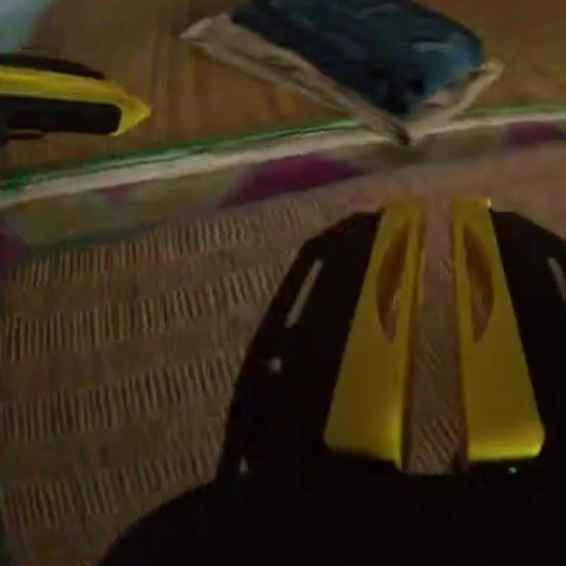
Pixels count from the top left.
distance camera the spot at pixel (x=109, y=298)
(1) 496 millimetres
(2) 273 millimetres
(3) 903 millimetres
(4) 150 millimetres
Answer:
(1) 496 millimetres
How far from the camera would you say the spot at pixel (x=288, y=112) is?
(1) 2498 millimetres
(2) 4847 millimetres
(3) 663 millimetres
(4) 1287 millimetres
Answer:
(3) 663 millimetres
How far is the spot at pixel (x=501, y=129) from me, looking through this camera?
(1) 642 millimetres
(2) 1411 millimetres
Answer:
(1) 642 millimetres
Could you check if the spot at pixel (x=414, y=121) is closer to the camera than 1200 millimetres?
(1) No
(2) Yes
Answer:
(2) Yes
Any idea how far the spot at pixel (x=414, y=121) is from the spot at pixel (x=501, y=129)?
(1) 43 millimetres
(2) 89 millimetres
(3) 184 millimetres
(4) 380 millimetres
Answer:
(3) 184 millimetres
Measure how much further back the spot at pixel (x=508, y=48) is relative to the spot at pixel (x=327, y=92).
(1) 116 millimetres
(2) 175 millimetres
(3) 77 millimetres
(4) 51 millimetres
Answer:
(2) 175 millimetres
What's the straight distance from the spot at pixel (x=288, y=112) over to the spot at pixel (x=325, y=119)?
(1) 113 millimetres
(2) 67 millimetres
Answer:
(2) 67 millimetres
